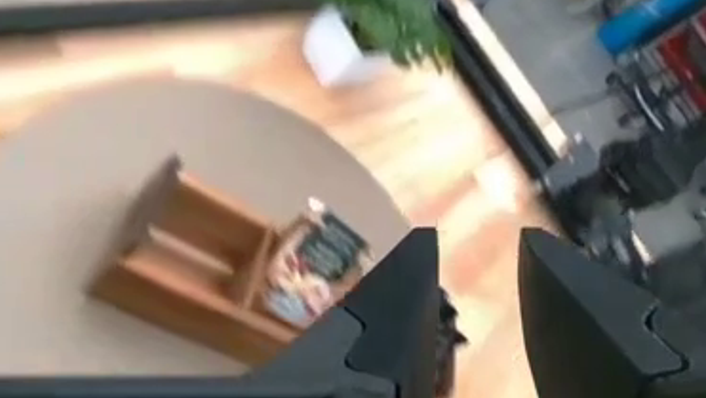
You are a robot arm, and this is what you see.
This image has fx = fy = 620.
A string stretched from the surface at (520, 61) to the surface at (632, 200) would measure 2507 millimetres.
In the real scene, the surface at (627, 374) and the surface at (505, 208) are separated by 681 millimetres, point to point.
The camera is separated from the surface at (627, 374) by 61 millimetres.
